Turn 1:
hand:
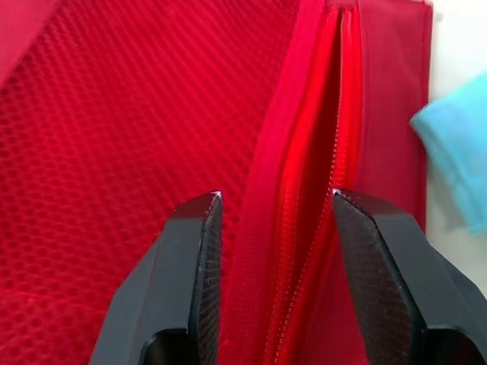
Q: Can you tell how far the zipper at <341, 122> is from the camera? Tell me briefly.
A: Around 0.129 m.
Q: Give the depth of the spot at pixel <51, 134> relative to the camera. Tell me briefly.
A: Looks like 0.143 m.
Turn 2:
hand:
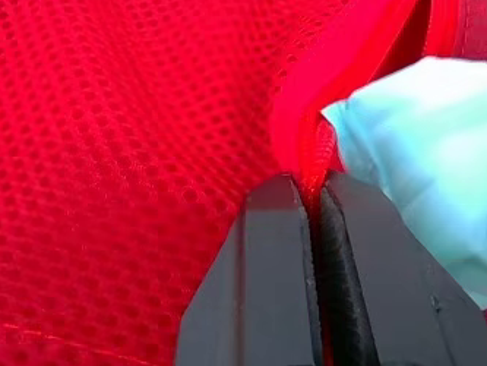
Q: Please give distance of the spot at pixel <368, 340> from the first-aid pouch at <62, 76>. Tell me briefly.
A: ~0.095 m
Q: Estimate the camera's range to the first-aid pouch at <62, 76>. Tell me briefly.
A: The camera is 0.128 m from the first-aid pouch at <62, 76>.
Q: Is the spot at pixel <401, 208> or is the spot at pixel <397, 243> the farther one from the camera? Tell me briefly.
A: The spot at pixel <401, 208> sits farther back.
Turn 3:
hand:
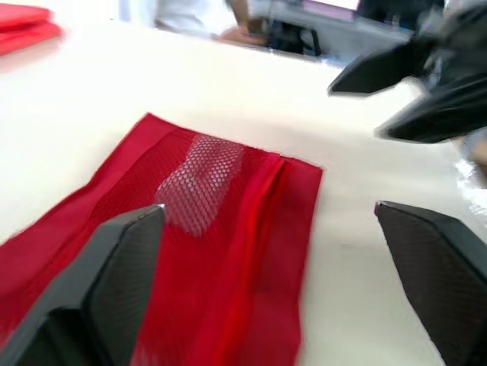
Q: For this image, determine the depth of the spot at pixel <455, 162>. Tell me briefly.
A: Looks like 0.352 m.
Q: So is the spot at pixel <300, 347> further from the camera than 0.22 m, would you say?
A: no
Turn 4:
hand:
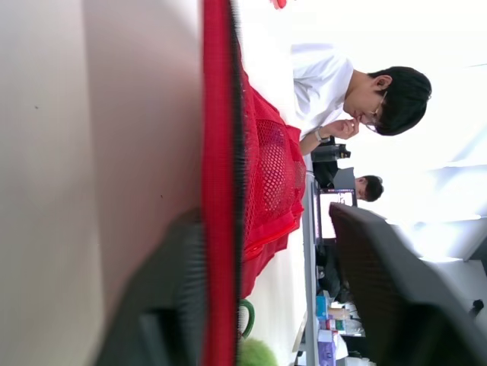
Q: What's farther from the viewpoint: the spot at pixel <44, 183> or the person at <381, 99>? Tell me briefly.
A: The person at <381, 99>, it's more distant.
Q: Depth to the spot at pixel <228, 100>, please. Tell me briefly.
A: About 0.077 m from the camera.
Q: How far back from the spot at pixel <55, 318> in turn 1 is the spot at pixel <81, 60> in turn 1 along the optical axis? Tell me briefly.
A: 0.035 m.
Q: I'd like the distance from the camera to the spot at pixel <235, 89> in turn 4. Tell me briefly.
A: Roughly 0.078 m.
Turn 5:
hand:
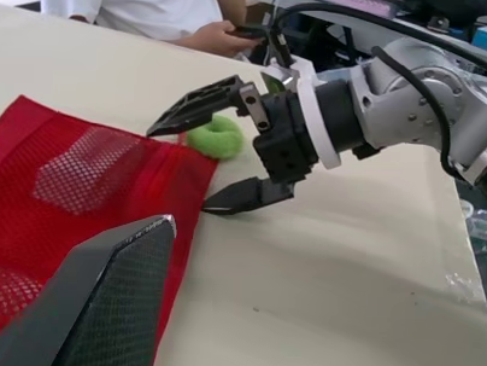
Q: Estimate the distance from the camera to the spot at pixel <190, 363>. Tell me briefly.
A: It's roughly 0.255 m from the lens.
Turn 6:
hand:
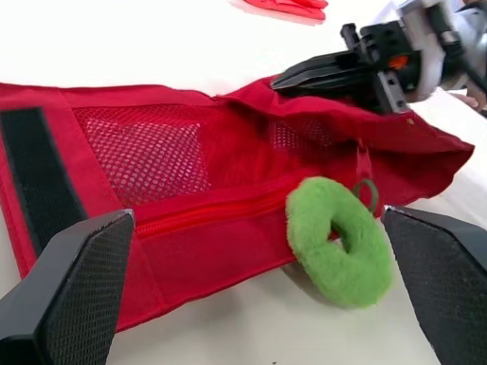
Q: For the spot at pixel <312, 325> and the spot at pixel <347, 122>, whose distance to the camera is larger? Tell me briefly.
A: the spot at pixel <347, 122>
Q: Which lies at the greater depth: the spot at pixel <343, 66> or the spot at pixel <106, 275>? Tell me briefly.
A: The spot at pixel <343, 66> is the more distant one.
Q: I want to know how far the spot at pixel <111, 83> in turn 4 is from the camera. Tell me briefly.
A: 0.118 m.
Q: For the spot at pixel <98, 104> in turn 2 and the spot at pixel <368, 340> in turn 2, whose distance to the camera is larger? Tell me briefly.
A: The spot at pixel <98, 104> in turn 2 lies farther out.
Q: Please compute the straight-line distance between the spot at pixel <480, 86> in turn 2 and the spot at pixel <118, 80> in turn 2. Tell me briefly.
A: About 0.076 m, straight-line.
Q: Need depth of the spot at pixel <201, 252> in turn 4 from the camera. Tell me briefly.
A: Its depth is about 0.071 m.
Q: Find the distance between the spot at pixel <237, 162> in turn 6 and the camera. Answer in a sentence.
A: The spot at pixel <237, 162> in turn 6 sits about 0.241 m away.
